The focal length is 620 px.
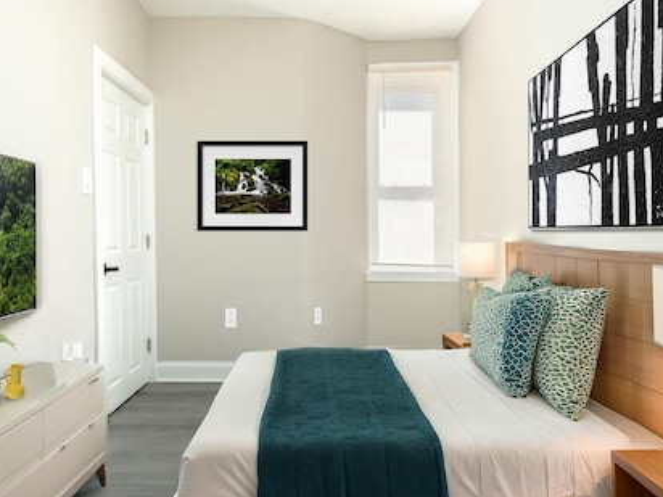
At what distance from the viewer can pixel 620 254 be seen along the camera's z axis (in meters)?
2.29

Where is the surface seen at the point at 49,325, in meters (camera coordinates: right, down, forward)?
(-1.34, 0.37, 2.88)

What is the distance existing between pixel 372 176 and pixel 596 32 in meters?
2.70

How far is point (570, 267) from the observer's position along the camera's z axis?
2.74 meters

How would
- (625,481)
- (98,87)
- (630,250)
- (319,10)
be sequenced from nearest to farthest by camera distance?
(625,481) < (630,250) < (98,87) < (319,10)

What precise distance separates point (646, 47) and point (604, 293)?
857 mm

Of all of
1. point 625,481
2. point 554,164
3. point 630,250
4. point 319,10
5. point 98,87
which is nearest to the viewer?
point 625,481

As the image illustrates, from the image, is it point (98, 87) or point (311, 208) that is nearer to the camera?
point (98, 87)

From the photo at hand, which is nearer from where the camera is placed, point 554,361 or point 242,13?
point 554,361

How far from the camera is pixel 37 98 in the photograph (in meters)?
2.77

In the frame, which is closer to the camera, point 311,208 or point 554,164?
point 554,164

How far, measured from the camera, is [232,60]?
182 inches

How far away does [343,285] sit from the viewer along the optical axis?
16.1 feet

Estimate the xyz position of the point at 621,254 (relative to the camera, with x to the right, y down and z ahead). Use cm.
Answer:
(105, 2, 228)

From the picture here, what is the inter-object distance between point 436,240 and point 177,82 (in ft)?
7.90

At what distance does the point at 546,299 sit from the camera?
2378 mm

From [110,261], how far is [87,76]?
45.4 inches

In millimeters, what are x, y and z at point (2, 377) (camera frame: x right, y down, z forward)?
(-1310, 511, 2416)

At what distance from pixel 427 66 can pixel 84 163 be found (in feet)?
9.58

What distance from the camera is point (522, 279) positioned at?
3.06 meters

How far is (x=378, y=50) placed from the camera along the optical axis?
5.01 m

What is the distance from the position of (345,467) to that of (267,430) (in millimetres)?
279

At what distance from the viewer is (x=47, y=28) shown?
2.85 meters
